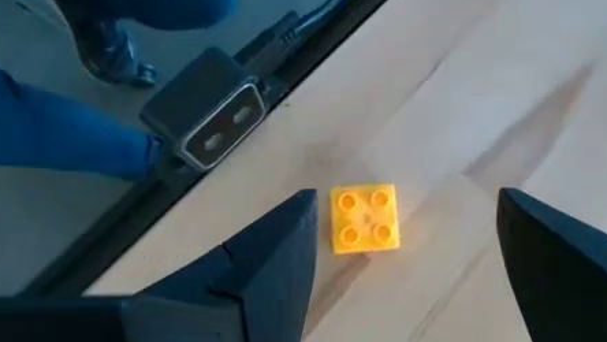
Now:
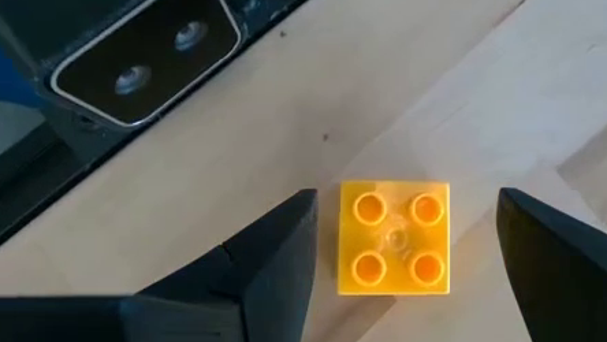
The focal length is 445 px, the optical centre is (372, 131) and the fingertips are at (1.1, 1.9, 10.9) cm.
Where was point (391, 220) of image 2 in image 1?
[360, 208]
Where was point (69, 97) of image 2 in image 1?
[187, 154]
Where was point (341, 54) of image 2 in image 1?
[324, 113]
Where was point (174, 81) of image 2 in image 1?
[231, 139]
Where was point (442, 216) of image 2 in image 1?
[390, 202]
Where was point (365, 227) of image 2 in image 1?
[346, 213]
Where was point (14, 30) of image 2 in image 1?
[164, 123]
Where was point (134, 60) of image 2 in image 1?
[215, 131]
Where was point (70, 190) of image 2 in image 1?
[168, 211]
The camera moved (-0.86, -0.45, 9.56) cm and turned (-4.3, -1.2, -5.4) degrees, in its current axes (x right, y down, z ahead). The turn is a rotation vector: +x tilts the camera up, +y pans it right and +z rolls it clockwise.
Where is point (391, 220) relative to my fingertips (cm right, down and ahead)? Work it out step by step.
Same point in image 1: (360, 208)
Lens distortion: small
Corrected for the turn = (360, 208) rotated by (4.3, 1.2, 5.4) degrees = (364, 173)
Disparity in y = 173 − 220 = -47 px
Pixels from centre = 173 − 131 = 42 px
Depth = (focal length × move down − pixels from centre × move ahead) / disparity = (445 × (-0.45) − 42 × 9.56) / (-47) = (-200.25 − 401.52) / (-47) = -601.77 / (-47) = 12.8 cm
Right of the camera = (x − centre x) × depth / focal length = (391 − 372) × 12.8 / 445 = 0.5 cm
Down from the camera = (y − centre y) × depth / focal length = (220 − 131) × 12.8 / 445 = 2.6 cm
From the fingertips = (right, down, depth) − fingertips = (0.5, 2.6, 12.8) − (1.1, 1.9, 10.9) = (-0.6, 0.7, 1.9) cm
Between the fingers? no
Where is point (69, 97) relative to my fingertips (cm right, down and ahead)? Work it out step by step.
Same point in image 1: (187, 154)
Lens distortion: small
Corrected for the turn = (187, 154) rotated by (4.3, 1.2, 5.4) degrees = (198, 104)
Disparity in x = 198 − 69 = 129 px
Pixels from centre = 198 − 372 = -174 px
Depth = (focal length × move right − pixels from centre × move ahead) / disparity = (445 × (-0.86) − (-174) × 9.56) / 129 = (-382.7 − (-1663.44)) / 129 = 1280.74 / 129 = 9.9 cm
Right of the camera = (x − centre x) × depth / focal length = (69 − 372) × 9.9 / 445 = -6.7 cm
Down from the camera = (y − centre y) × depth / focal length = (97 − 131) × 9.9 / 445 = -0.8 cm
From the fingertips = (right, down, depth) − fingertips = (-6.7, -0.8, 9.9) − (1.1, 1.9, 10.9) = (-7.8, -2.7, -1.0) cm
Between the fingers? no
